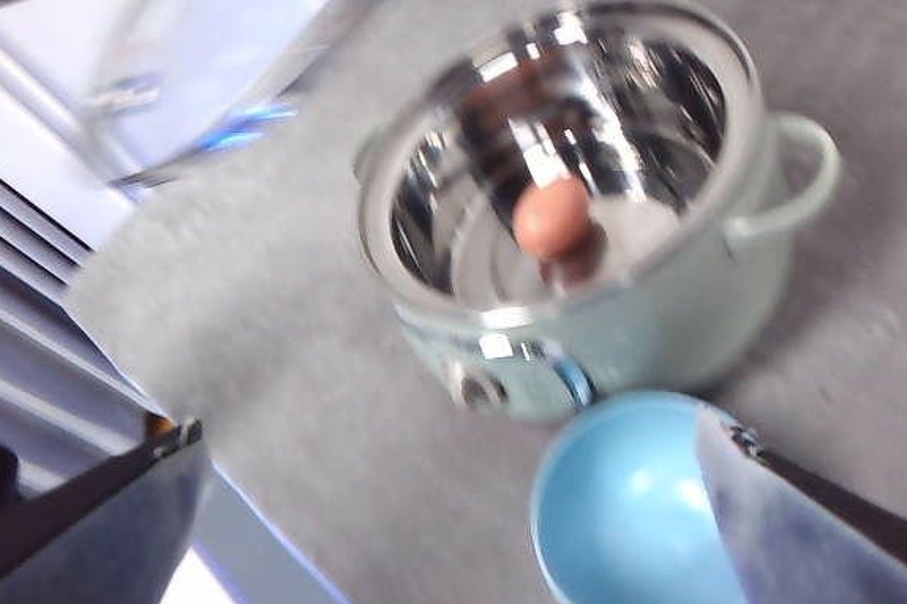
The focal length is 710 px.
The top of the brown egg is 3.5 inches above the table.
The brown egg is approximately 1.9 inches in width.
